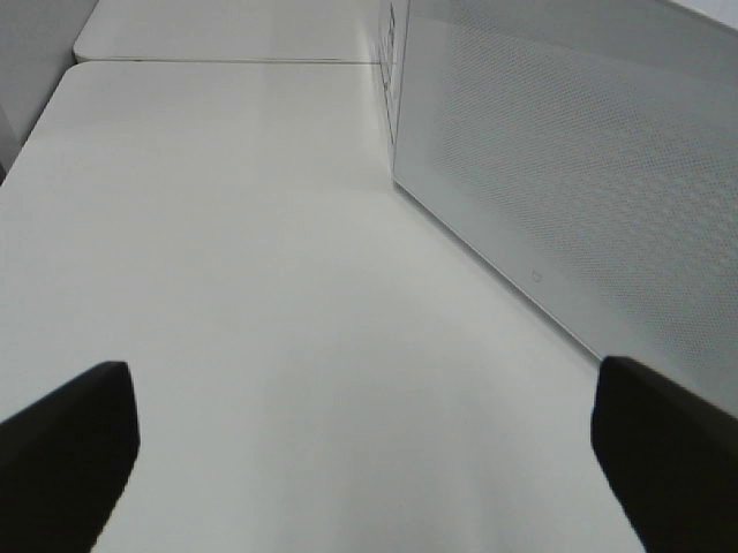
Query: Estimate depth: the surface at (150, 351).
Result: 37.3 cm
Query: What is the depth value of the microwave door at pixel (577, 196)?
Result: 31.8 cm
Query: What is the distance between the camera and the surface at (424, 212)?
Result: 46.9 cm
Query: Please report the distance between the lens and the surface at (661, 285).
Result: 29.3 cm
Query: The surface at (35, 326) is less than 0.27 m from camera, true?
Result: no
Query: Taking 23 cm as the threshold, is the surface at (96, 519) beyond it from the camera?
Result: no
